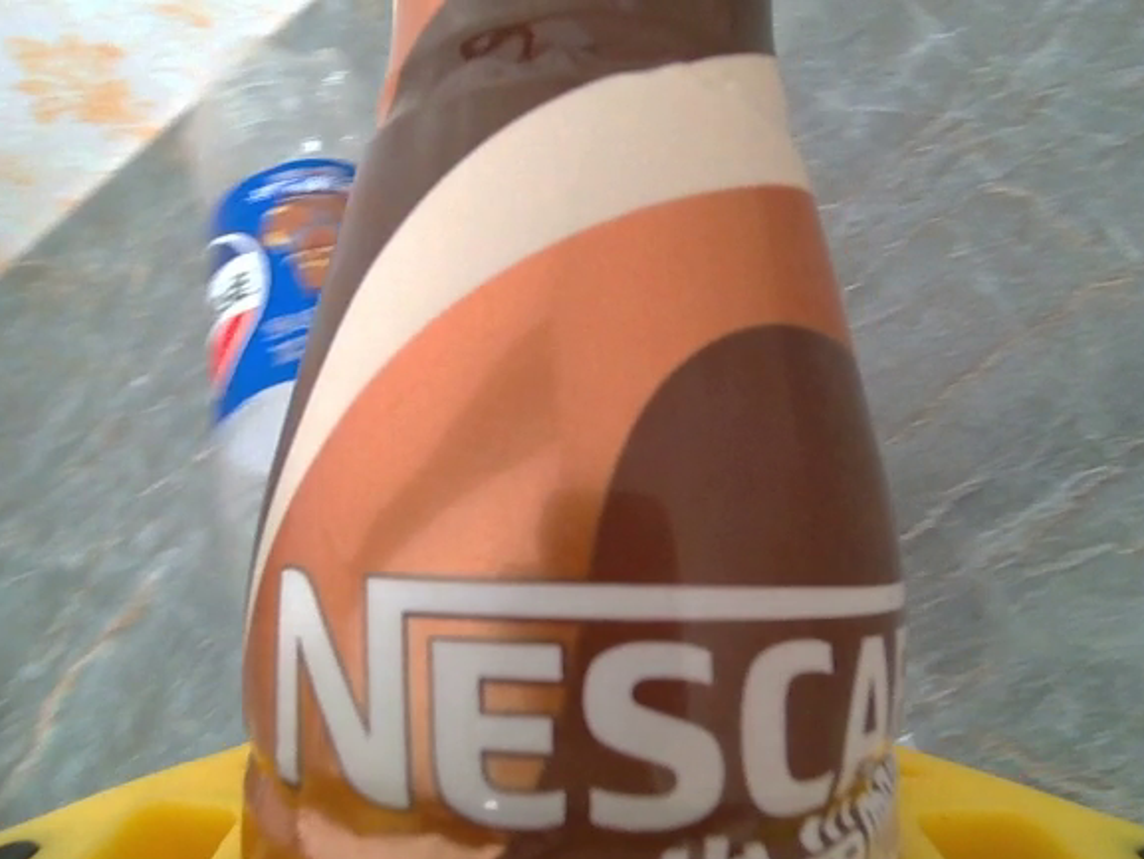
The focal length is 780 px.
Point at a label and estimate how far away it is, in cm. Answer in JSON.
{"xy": [278, 223], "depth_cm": 21.9}
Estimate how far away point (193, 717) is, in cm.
26.3
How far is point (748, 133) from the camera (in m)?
0.061
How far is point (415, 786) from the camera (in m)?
0.052
